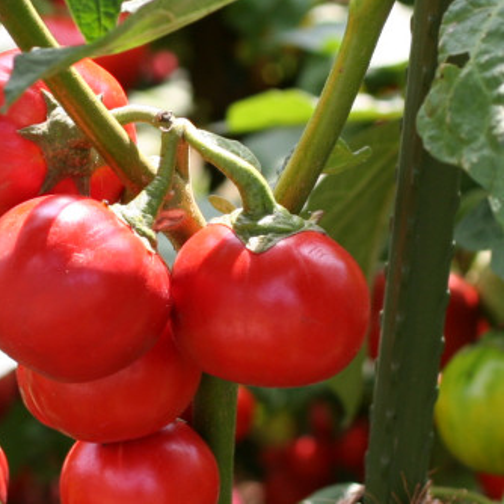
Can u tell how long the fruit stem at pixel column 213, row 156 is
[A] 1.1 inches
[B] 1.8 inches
[B]
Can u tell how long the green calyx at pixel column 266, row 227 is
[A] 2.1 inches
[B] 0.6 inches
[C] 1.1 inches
[C]
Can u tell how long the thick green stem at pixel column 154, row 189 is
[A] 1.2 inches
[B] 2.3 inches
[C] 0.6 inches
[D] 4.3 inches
[A]
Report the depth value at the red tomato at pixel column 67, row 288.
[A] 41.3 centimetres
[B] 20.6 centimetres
[A]
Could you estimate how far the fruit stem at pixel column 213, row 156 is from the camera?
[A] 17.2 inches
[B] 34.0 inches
[A]
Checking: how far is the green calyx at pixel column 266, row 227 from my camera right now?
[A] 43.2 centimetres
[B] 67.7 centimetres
[A]
